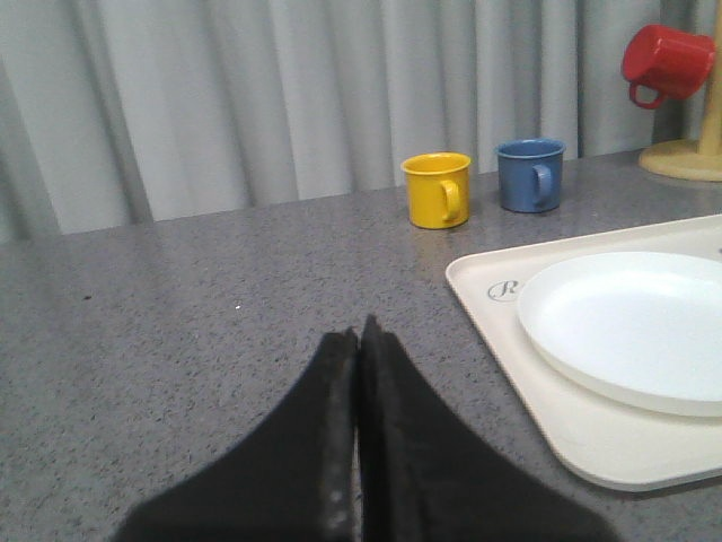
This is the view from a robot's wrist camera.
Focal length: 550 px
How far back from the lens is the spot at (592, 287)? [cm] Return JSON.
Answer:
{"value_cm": 45.7}
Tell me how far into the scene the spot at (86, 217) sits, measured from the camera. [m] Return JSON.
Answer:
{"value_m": 0.742}
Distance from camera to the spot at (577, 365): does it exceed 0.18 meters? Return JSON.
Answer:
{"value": true}
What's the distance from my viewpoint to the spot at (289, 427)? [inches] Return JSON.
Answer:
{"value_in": 3.0}
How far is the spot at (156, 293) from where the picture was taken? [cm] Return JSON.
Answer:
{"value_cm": 55.5}
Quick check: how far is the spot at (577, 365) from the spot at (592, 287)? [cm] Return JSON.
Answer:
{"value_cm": 10.7}
